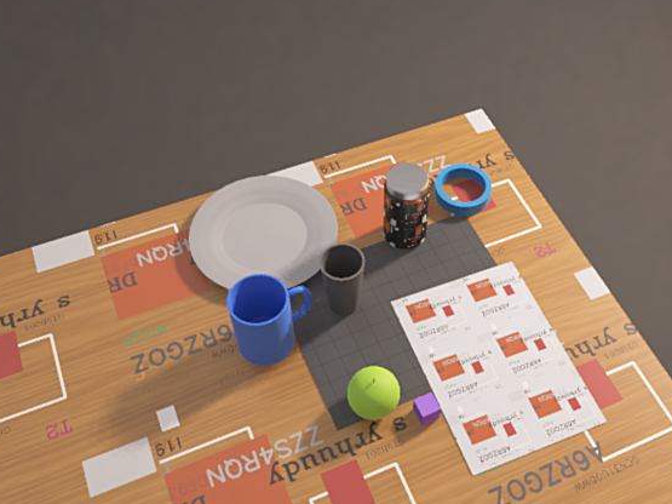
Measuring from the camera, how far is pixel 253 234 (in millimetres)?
1374

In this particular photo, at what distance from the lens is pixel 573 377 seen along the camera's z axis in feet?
3.954

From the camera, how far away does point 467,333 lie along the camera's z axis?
4.117 feet

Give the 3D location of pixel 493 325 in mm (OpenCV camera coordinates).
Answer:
(239, 112, 1262)

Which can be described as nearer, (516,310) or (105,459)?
(105,459)

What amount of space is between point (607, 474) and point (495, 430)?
161 mm

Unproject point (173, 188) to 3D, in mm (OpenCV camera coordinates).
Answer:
(-501, -198, 2646)

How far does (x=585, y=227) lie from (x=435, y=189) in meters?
1.251

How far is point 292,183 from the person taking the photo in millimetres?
1420

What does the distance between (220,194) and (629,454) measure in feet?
2.484

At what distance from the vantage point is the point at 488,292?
1.296 m

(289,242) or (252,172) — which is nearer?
(289,242)

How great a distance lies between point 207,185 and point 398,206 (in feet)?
4.855

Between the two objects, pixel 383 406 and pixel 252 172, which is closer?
pixel 383 406

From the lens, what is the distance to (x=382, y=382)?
1142mm

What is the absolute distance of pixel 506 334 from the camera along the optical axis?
1251 millimetres

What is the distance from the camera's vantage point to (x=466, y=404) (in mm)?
1188
